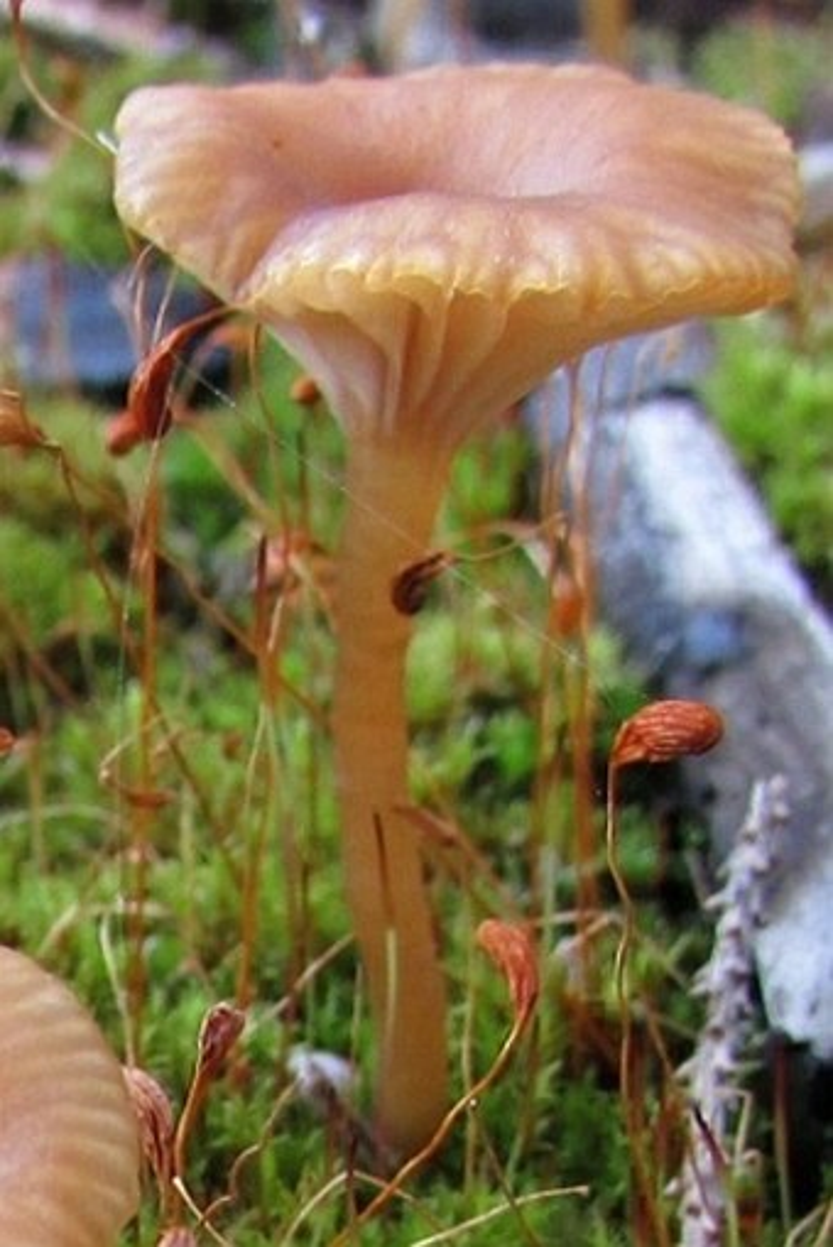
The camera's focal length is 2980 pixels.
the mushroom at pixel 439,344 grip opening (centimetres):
1.5
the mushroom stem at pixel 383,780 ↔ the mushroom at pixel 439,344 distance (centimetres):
1.2
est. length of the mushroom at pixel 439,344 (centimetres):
2.5
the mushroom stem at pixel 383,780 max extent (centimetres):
1.8
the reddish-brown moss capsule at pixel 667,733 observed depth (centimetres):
6.1
